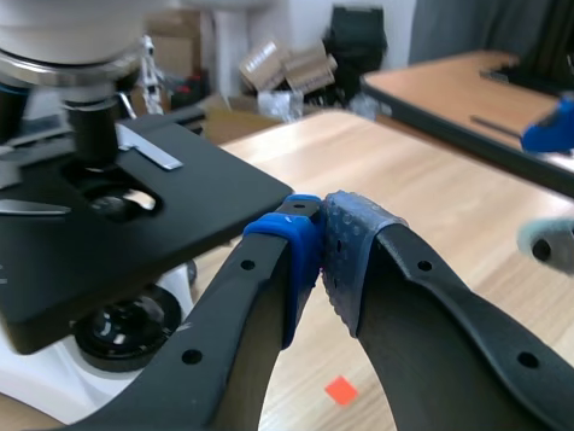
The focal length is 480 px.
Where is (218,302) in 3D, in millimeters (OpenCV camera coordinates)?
(-12, 15, 84)

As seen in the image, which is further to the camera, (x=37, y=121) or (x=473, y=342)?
(x=37, y=121)

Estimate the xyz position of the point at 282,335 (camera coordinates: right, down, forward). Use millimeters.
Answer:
(-1, 29, 113)

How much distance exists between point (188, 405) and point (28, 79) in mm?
171

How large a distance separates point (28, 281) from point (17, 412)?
0.666 feet

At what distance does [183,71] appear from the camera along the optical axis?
2280mm

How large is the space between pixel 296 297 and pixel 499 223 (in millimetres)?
483

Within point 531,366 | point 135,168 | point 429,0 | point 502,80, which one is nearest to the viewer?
point 531,366

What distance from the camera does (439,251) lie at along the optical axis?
0.488 metres

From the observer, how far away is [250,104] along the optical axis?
1938 millimetres

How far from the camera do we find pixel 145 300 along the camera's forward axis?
0.291 m

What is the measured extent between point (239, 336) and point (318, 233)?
0.183 ft

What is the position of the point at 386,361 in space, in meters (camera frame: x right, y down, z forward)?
(0.022, 0.032, 0.104)

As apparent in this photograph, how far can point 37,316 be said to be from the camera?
0.533 feet

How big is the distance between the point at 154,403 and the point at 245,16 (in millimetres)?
2356

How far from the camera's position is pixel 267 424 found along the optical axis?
0.322m

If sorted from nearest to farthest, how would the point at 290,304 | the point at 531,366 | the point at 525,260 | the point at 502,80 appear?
the point at 531,366 → the point at 290,304 → the point at 525,260 → the point at 502,80

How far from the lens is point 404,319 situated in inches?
3.70

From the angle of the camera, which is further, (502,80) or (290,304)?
(502,80)

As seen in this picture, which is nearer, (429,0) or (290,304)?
(290,304)

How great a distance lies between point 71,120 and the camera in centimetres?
20.7

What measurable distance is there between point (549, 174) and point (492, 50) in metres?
0.629

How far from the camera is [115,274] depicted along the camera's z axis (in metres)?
0.182
